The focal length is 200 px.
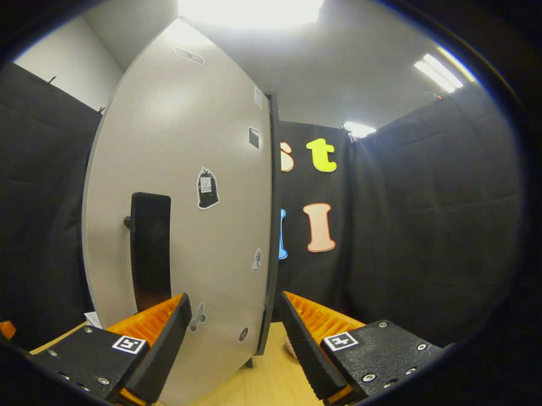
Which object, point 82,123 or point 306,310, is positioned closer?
point 306,310

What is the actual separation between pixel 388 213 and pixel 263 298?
0.793 metres

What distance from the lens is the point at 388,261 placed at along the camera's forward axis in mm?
753

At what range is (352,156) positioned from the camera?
3.811 feet

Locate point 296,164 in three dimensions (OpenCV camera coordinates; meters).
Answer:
(0.153, -0.251, 1.076)

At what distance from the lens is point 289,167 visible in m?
1.060

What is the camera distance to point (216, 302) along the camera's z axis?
0.718ft

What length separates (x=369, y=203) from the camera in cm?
96.7

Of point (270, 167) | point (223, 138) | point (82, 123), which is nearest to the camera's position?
point (223, 138)

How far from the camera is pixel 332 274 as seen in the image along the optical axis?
0.926 meters

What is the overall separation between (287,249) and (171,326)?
86.5cm

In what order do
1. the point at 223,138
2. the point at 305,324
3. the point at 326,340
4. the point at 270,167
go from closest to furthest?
the point at 326,340 < the point at 305,324 < the point at 223,138 < the point at 270,167

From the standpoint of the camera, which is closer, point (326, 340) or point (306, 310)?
point (326, 340)

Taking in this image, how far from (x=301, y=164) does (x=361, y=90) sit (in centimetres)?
146.3

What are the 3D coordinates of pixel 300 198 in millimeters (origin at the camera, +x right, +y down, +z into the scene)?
(158, -29, 1012)

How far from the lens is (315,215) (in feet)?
3.271

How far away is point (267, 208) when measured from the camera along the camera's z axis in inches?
14.81

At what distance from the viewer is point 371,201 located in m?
0.955

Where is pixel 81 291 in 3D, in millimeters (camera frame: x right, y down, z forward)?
(-819, 458, 446)

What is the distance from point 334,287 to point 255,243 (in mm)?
823

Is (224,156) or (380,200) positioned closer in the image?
(224,156)

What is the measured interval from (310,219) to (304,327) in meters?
0.912

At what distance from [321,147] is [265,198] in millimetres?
945
